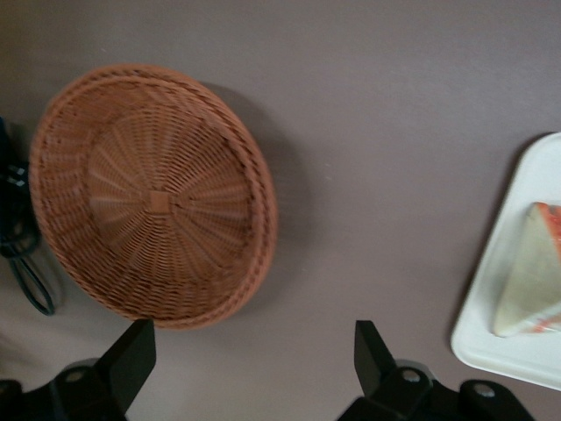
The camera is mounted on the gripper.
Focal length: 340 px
(1) Looking at this photo, is the sandwich at (530,294) or pixel (152,25) farther from where the picture was taken? Reply in plain English.
Solution: For the sandwich at (530,294) versus pixel (152,25), the deeper object is pixel (152,25).
(2) In this image, is pixel (467,86) over 10 inches away from the camera? (Y/N)
Solution: Y.
(3) Which is nearer to us in this shot, pixel (387,102) or pixel (188,389)? Reply in plain English.
Solution: Depth-wise, of pixel (387,102) and pixel (188,389), the nearer is pixel (387,102).
